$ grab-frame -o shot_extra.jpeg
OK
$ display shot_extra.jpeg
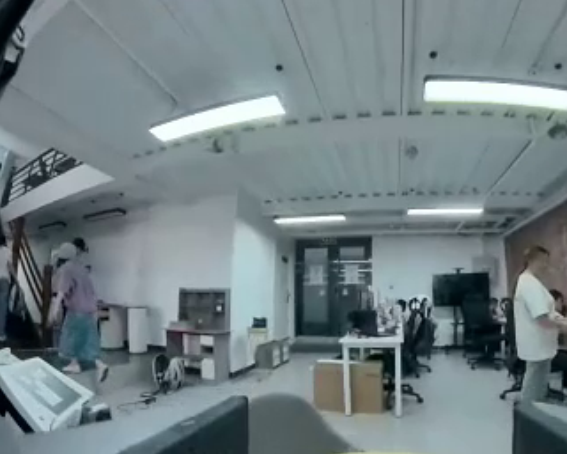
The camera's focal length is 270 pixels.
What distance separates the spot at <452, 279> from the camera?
~15.1 feet
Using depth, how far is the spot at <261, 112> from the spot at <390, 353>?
~9.0 feet
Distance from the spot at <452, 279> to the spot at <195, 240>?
~16.0 feet
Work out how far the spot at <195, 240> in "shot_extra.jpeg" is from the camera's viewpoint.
~14.9 feet
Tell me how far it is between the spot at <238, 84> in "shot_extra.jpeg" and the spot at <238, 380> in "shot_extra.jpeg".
~11.9 feet
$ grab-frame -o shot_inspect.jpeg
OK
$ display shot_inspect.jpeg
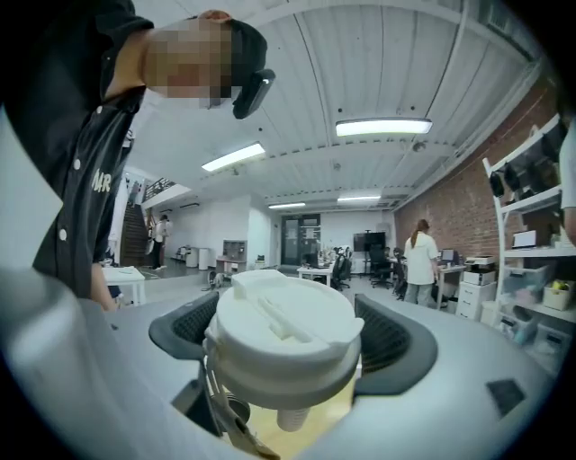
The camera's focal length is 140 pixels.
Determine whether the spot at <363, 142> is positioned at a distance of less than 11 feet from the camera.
Yes
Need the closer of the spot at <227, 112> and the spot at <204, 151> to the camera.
The spot at <227, 112>
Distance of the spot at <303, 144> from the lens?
~7.2 feet
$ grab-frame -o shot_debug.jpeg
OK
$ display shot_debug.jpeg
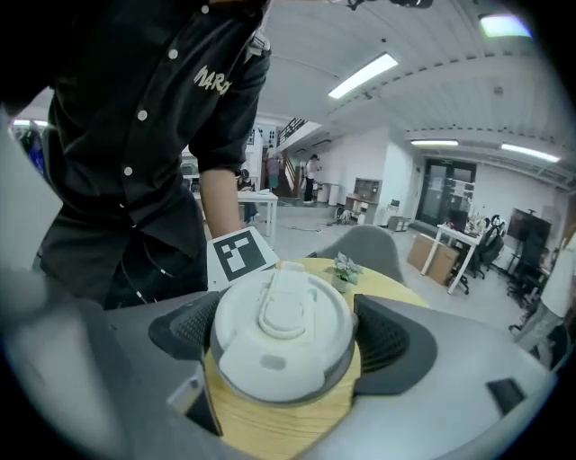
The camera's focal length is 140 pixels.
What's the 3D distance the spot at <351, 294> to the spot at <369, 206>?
~11.7 feet
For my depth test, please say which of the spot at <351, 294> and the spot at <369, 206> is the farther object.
The spot at <369, 206>
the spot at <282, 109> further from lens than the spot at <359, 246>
Yes
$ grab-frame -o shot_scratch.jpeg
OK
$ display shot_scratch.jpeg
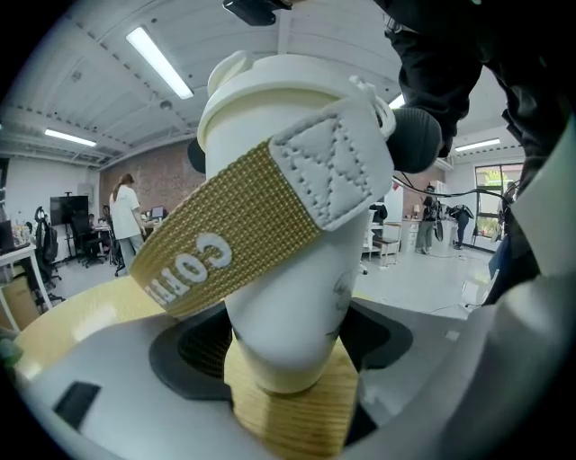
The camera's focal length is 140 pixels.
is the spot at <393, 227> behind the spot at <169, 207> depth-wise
No
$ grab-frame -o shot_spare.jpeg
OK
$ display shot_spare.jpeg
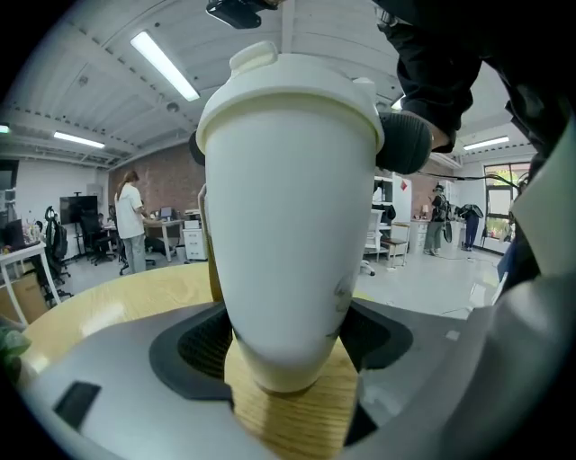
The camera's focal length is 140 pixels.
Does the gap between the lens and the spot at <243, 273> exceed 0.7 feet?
No
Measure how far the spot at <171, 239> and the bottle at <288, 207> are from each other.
~12.0 feet
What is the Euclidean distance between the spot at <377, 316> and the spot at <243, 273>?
~0.4 feet
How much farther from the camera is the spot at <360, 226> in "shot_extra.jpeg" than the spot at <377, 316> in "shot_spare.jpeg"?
17.9 feet
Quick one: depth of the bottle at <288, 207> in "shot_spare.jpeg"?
~0.3 feet
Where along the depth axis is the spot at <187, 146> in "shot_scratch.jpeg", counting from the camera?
~7.5 feet
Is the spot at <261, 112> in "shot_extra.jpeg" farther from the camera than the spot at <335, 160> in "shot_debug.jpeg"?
No
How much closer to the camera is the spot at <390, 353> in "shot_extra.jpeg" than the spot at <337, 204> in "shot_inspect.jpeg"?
6.5 feet
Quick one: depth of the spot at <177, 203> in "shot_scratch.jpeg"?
~8.1 feet
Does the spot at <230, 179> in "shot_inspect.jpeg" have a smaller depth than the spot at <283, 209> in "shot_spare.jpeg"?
No
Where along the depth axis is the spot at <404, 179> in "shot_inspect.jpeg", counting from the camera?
~9.4 feet
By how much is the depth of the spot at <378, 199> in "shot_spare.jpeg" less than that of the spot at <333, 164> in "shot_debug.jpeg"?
8.8 feet
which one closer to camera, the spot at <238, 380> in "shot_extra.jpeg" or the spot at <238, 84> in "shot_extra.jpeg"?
The spot at <238, 84> in "shot_extra.jpeg"
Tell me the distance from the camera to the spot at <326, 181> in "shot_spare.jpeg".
~0.3 feet
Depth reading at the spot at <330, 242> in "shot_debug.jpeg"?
~8.3 feet
